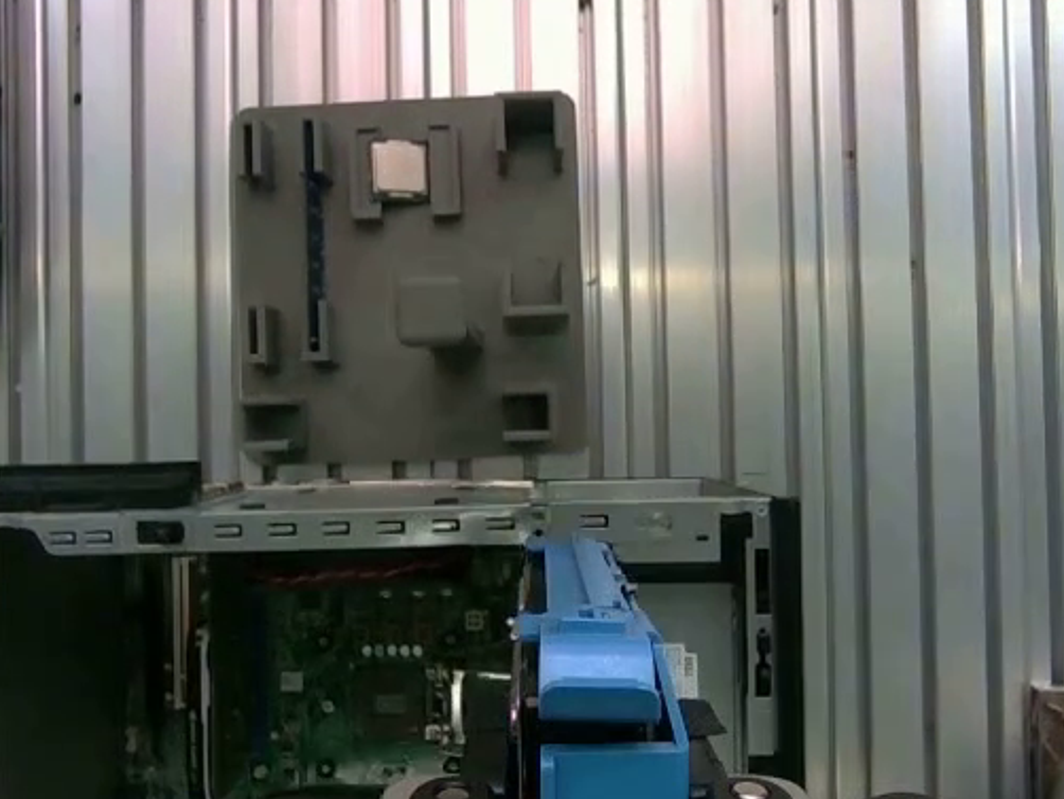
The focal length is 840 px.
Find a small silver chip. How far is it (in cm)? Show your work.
Location: (397, 160)
Edge pixels: (399, 140), (399, 200)
Apparent size = 200 − 140 = 60 px
Real size ≈ 3.6 cm
Depth = focal length × real size ÷ apparent size = 840 × 3.6 ÷ 60 = 50.4 cm
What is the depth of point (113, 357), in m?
0.517
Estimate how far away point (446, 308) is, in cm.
36.7
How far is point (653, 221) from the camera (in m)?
0.517
